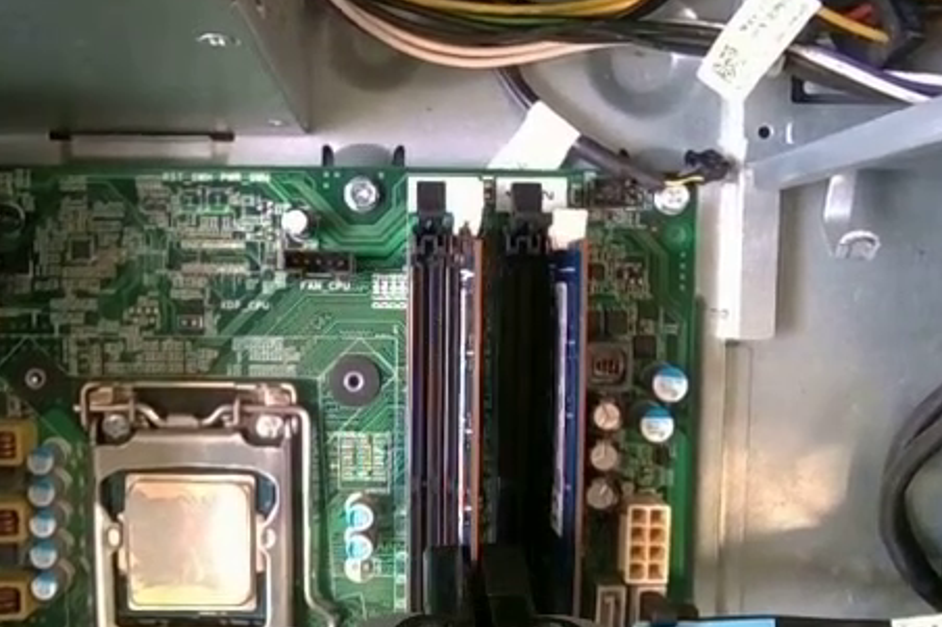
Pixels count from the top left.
Prompt: Is the processor socket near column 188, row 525 wider than 0.63in in width?
A) Yes B) No
Response: A)

Prompt: For reaching the motherboard near column 90, row 425, does the processor socket go up or down in the picture?
A) up B) down
Response: A)

Prompt: Centring the processor socket horizontally in the frame: does it need to travel right or left?
A) left B) right
Response: B)

